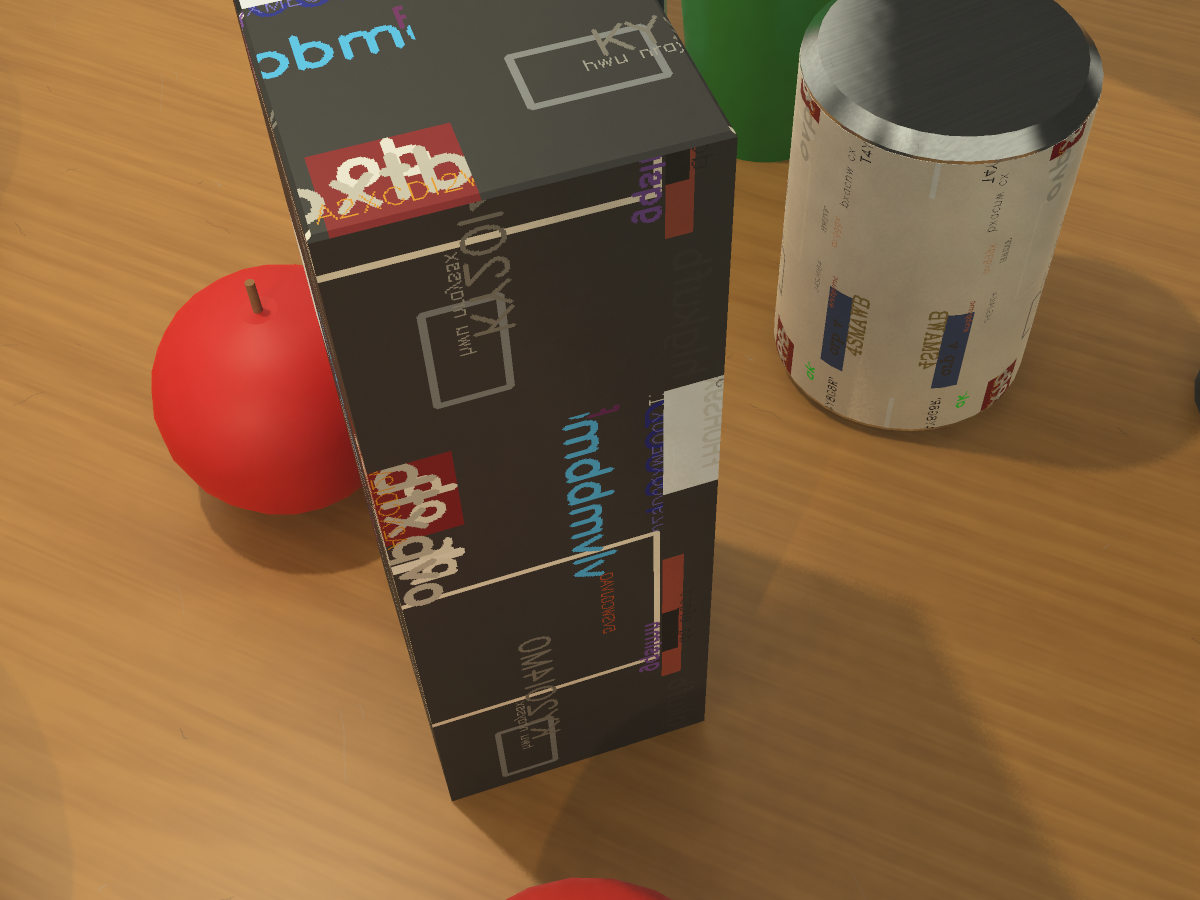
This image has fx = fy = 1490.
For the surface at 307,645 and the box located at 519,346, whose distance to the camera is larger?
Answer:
surface at 307,645
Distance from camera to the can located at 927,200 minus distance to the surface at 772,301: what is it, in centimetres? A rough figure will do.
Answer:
-11
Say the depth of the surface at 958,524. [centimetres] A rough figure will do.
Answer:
41
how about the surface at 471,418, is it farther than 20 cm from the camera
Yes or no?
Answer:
yes
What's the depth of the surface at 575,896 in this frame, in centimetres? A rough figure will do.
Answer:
29
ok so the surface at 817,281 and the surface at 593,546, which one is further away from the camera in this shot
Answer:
surface at 817,281
